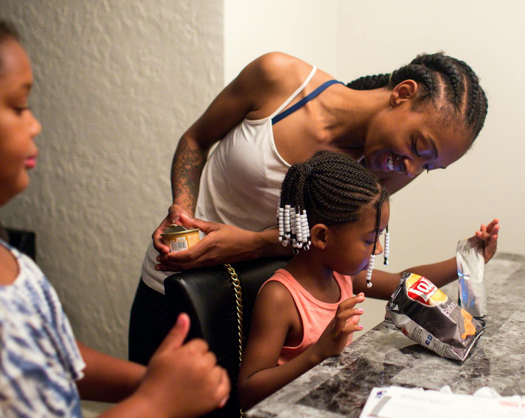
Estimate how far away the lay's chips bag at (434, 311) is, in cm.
96.0
